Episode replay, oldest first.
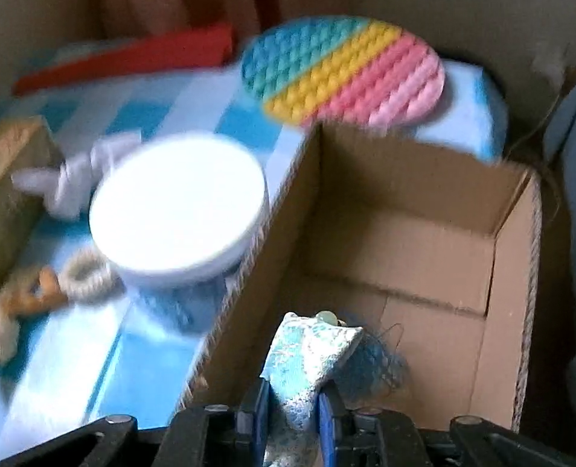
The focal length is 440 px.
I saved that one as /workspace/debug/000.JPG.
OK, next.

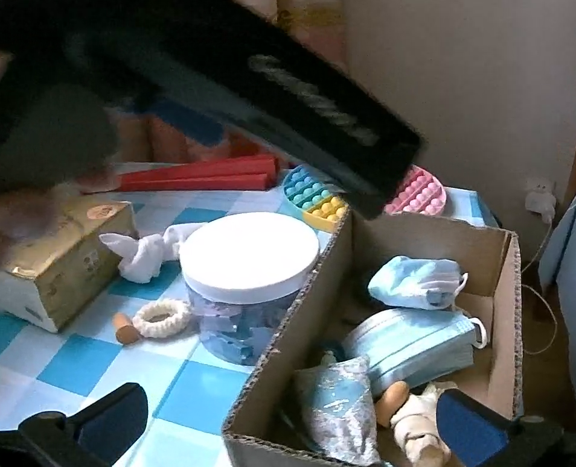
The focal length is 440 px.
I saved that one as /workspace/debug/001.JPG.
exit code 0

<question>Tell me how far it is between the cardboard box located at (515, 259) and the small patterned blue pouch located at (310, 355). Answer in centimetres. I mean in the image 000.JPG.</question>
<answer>approx. 15.0 cm</answer>
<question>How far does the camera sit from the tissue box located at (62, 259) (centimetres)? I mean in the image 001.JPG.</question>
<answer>approx. 33.8 cm</answer>
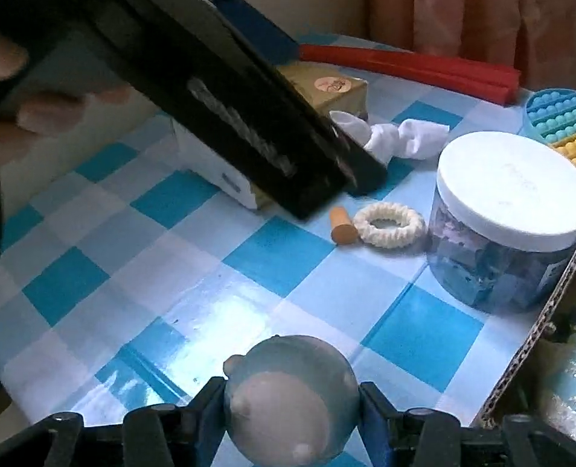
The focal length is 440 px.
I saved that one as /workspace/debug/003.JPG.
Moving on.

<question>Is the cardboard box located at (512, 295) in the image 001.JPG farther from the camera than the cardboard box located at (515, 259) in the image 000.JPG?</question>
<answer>yes</answer>
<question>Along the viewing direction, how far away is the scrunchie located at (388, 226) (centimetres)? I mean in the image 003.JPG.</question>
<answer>approx. 31.2 cm</answer>
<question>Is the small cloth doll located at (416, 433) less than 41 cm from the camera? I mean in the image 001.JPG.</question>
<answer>yes</answer>
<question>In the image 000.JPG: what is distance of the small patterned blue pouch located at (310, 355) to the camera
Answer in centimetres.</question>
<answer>approx. 13.2 cm</answer>
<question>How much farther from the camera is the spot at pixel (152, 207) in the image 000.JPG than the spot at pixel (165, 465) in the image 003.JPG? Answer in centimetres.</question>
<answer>16.1 cm</answer>
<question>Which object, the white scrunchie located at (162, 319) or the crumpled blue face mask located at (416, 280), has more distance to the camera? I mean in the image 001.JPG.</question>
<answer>the white scrunchie</answer>
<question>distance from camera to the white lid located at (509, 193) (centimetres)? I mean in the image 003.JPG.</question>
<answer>approx. 22.8 cm</answer>
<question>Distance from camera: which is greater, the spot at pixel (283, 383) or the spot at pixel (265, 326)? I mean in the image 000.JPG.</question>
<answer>the spot at pixel (265, 326)</answer>
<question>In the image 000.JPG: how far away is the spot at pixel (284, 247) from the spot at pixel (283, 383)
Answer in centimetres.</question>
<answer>approx. 13.1 cm</answer>
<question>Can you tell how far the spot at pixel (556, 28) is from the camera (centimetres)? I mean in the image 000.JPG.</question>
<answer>approx. 89.5 cm</answer>
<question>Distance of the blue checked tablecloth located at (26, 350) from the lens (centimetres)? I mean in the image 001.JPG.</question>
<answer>approx. 32.6 cm</answer>
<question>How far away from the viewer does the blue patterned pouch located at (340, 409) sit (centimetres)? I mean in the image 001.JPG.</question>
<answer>approx. 23.0 cm</answer>
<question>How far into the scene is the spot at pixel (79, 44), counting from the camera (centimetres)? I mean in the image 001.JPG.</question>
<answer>approx. 8.0 cm</answer>
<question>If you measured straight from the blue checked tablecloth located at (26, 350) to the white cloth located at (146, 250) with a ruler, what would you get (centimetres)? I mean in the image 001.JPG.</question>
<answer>approx. 14.0 cm</answer>
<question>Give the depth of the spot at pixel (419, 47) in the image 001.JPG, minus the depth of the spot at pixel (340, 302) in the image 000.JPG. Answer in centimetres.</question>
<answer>80.6 cm</answer>
